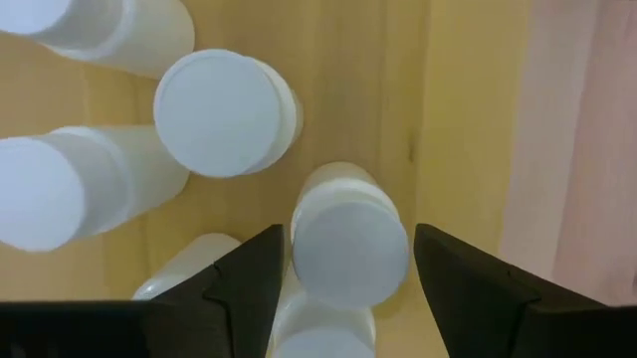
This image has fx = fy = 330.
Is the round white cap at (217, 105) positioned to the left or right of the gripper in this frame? The round white cap at (217, 105) lies to the gripper's left.
